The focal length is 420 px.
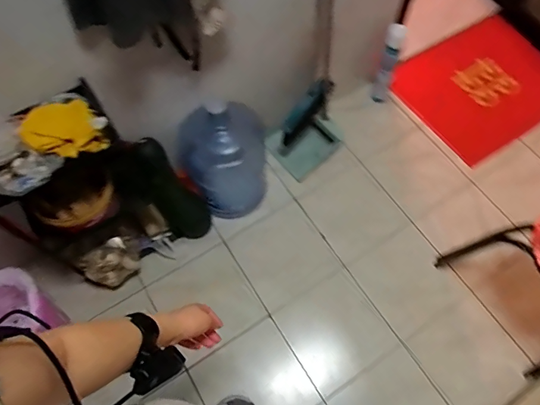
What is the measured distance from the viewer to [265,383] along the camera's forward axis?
124.9 cm

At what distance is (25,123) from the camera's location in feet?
3.017

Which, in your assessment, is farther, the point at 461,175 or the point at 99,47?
the point at 461,175

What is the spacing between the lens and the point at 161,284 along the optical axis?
1.373 m

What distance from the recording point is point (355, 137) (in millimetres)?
1635

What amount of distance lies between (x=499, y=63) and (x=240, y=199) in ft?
4.192

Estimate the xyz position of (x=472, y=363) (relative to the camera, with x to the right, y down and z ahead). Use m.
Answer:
(0.608, 0.482, 1.230)

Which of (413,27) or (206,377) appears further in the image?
(413,27)

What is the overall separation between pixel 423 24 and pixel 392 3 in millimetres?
492

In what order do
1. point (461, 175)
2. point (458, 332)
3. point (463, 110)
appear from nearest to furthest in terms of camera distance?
1. point (458, 332)
2. point (461, 175)
3. point (463, 110)

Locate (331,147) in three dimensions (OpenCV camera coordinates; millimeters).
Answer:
(228, -202, 1520)

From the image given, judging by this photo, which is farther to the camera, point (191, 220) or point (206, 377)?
point (191, 220)

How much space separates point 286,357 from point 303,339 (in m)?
0.079

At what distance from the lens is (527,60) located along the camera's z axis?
174.8 cm

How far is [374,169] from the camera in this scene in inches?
62.61

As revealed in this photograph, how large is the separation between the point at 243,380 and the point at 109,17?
3.344 feet

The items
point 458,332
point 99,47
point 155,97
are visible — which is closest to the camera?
point 99,47

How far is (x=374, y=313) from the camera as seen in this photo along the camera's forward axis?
1.333 m

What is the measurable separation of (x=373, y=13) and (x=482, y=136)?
0.649 metres

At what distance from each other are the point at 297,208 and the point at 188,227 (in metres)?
0.387

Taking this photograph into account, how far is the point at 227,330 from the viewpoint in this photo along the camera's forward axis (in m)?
1.307

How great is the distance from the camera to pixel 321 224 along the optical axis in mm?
1468

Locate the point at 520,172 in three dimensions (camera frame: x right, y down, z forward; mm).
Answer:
(930, -111, 1514)
